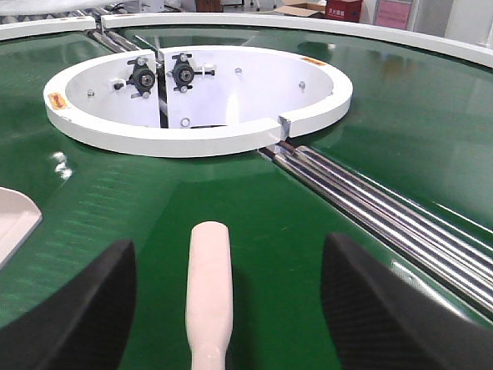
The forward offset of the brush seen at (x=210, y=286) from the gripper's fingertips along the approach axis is 18 cm.
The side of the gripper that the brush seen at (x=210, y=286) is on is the left.
